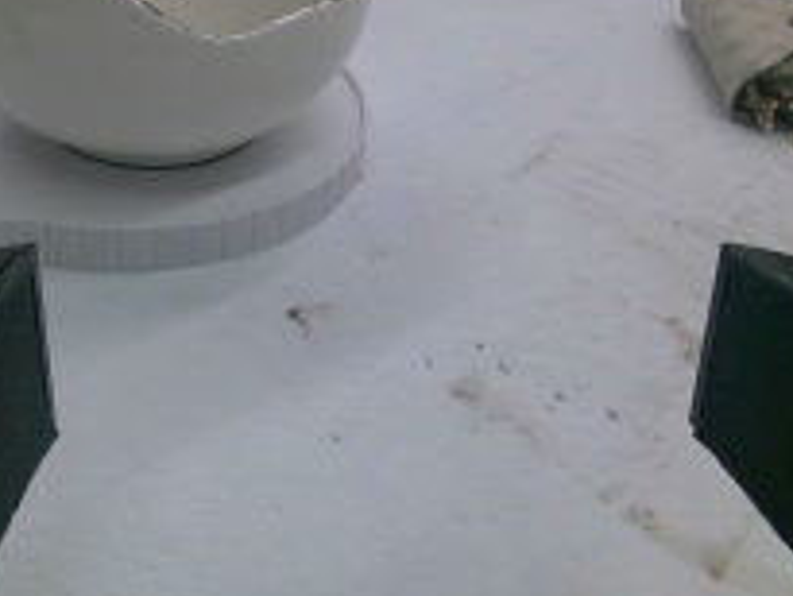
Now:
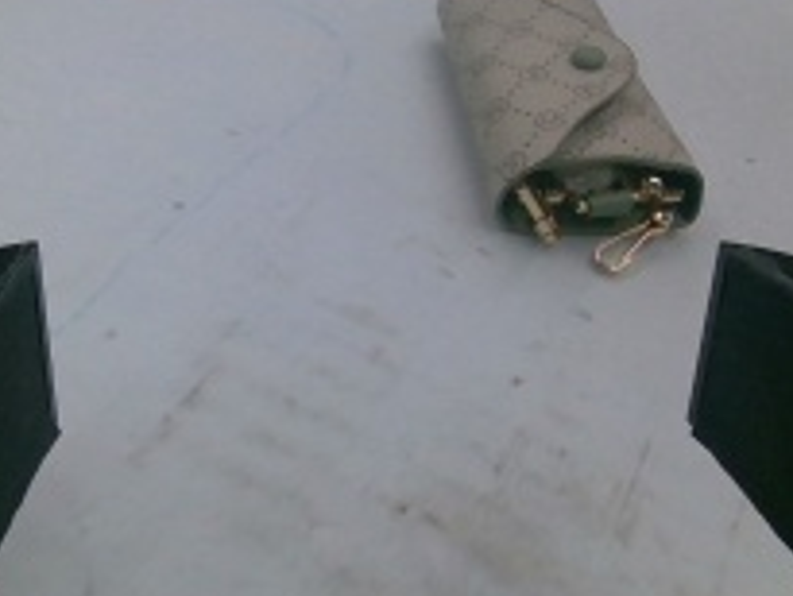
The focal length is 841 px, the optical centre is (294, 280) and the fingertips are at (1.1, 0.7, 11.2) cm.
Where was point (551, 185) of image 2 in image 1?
[770, 94]
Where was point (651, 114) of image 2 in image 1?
out of view
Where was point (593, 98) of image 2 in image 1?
out of view
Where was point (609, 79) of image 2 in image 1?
out of view
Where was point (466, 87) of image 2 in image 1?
[707, 40]
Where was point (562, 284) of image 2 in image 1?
[775, 152]
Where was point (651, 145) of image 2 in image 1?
out of view
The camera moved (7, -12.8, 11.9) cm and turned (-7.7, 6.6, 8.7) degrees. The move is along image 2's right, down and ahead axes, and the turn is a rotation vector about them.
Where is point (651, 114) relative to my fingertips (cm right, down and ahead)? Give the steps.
Same point in image 1: out of view, so can't triangulate
Estimated depth ≈ 24.5 cm
Right of the camera = (x − centre x) × depth / focal length = (651 − 294) × 24.5 / 841 = 10.4 cm
Down from the camera = (y − centre y) × depth / focal length = (114 − 280) × 24.5 / 841 = -4.8 cm
Offset = (right, down, depth) − fingertips = (10.4, -4.8, 24.5) − (1.1, 0.7, 11.2) = (9.3, -5.5, 13.3) cm
Between the fingers? no
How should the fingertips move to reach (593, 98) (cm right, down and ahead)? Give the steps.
Same point in image 1: out of view, so can't triangulate
Estimated depth ≈ 23.6 cm
Right of the camera = (x − centre x) × depth / focal length = (593 − 294) × 23.6 / 841 = 8.4 cm
Down from the camera = (y − centre y) × depth / focal length = (98 − 280) × 23.6 / 841 = -5.1 cm
Offset = (right, down, depth) − fingertips = (8.4, -5.1, 23.6) − (1.1, 0.7, 11.2) = (7.3, -5.8, 12.4) cm
Between the fingers? no
